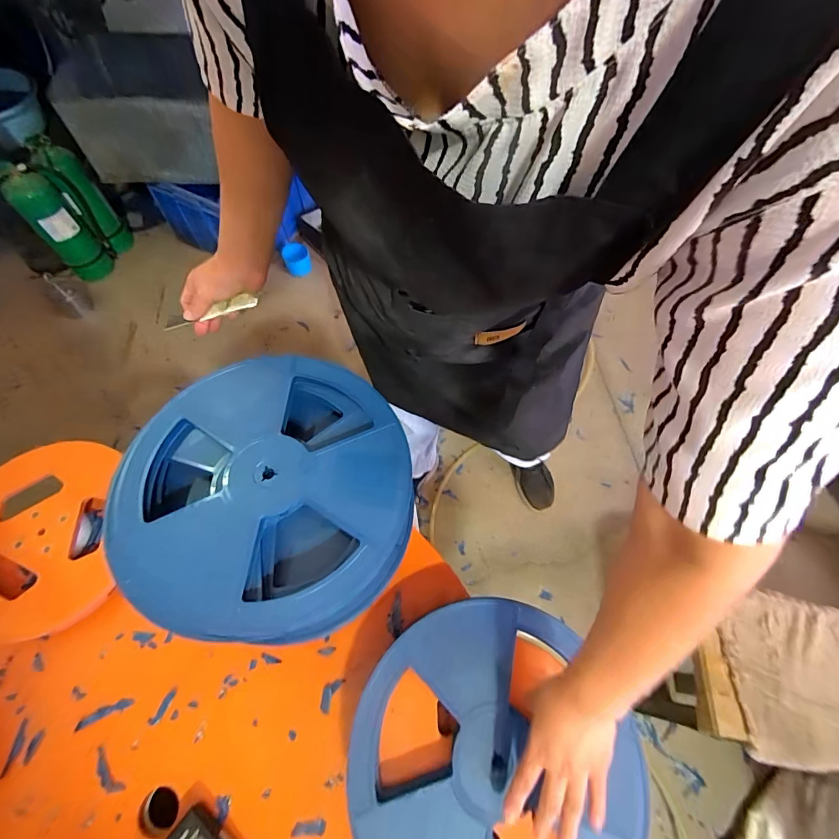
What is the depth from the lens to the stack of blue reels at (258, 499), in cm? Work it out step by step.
Opposite edges: (106, 503), (412, 503)
Real size across the line of sight ≈ 37.3 cm
Size in the image = 412 - 106 = 306 px
Focal length ≈ 410 px
Distance = focal length × real size / size in the image = 410 × 37.3 / 306 = 50.0 cm
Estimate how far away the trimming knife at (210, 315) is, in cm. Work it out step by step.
Opposite edges: (165, 324), (258, 298)
Real size across the line of sight ≈ 12.8 cm
Size in the image = √((258 - 165)² + (324 - 298)²) = 97 px
Distance = focal length × real size / size in the image = 410 × 12.8 / 97 = 54.1 cm
